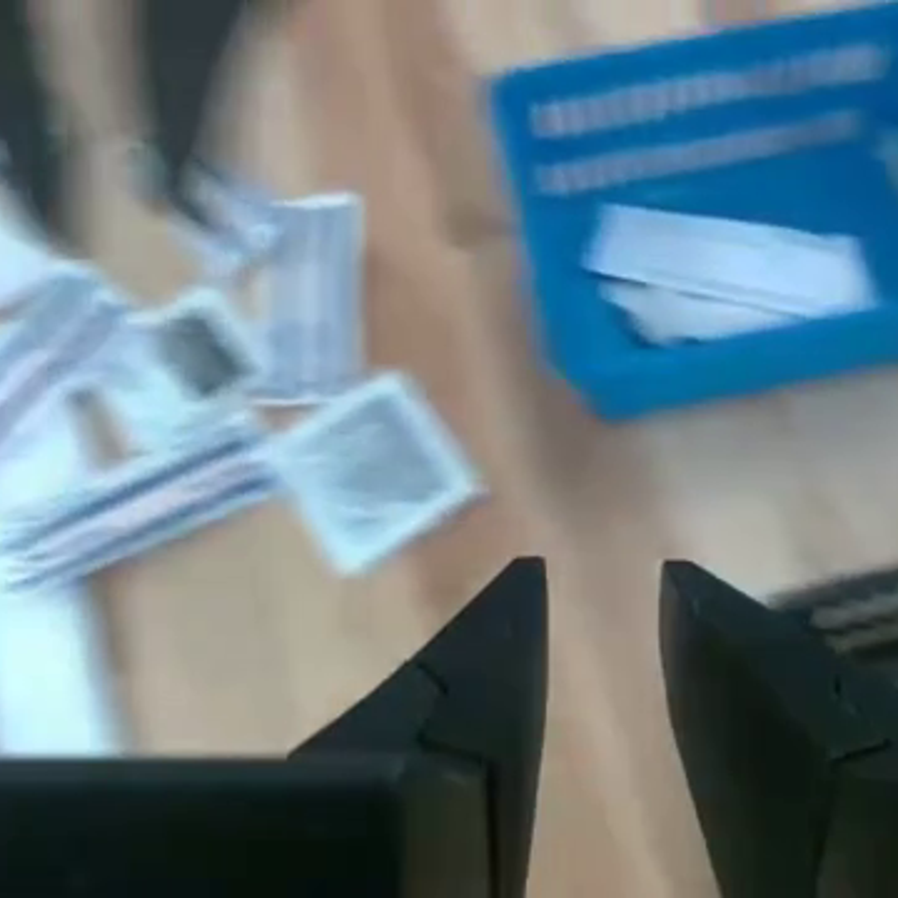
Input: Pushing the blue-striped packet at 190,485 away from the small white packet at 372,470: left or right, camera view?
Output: left
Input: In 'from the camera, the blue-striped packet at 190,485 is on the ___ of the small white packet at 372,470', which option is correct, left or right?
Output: left
